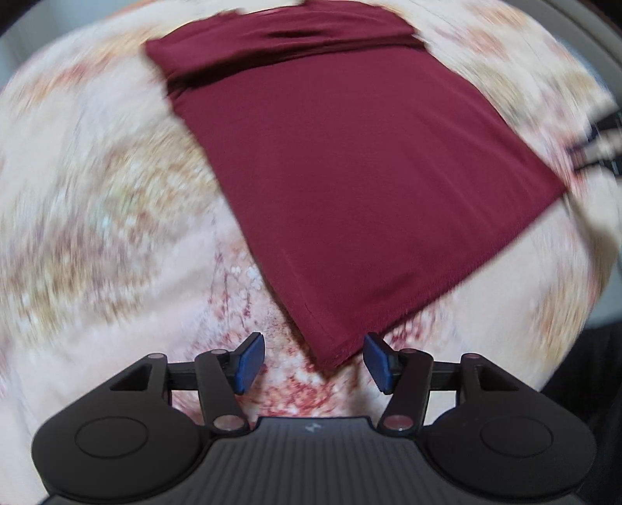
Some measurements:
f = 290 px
Has the surface at <395, 190> got more than 0.17m of space between it and the camera? Write 1 for yes and 0 for no. Answer: 1
the depth at the surface at <346, 110>? Roughly is fine. Answer: Maybe 0.26m.
Which is closer to the camera if you compare the surface at <542, 342> and the surface at <524, 248>? Answer: Pretty sure it's the surface at <542, 342>.
Where along the depth axis is the surface at <540, 131>, counting from the camera? Roughly is fine. Answer: Close to 0.33m.
Say the depth of the surface at <126, 176>. Roughly is fine. Answer: It's 0.21m away.
